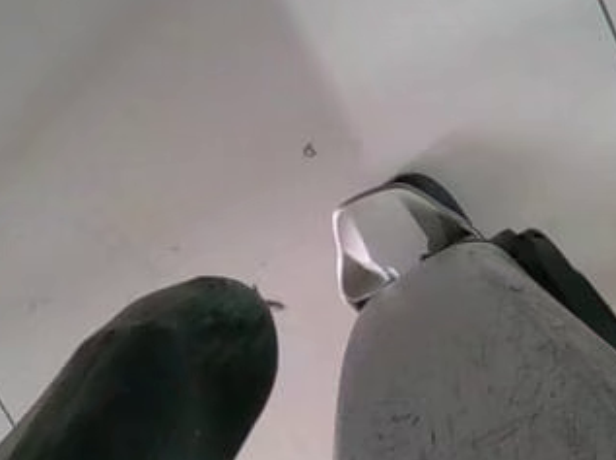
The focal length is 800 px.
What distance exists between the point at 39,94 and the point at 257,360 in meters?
0.598

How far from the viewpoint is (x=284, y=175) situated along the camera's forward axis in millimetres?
626

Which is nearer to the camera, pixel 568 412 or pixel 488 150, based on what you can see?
pixel 568 412

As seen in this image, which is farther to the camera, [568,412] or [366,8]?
[366,8]

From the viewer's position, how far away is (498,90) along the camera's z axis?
1.966ft

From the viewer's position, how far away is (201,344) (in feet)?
0.284

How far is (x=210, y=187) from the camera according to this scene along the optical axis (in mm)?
636

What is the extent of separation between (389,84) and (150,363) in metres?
0.550

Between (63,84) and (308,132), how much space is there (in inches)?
7.62

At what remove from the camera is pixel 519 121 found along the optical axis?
1.971 feet

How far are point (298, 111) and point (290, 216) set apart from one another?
81 mm

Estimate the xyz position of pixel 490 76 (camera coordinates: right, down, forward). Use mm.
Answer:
(141, -118, 599)

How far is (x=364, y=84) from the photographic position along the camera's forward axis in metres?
0.611

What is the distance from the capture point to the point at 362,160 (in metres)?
0.617

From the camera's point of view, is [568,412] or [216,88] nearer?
[568,412]

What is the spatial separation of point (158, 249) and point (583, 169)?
345 mm

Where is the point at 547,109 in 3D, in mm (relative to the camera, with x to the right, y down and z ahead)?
(185, -94, 598)

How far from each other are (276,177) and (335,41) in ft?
0.371

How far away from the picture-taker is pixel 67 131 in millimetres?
647

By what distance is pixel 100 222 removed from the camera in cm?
65.4

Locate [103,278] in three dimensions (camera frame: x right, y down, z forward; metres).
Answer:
(-0.163, 0.040, 0.659)
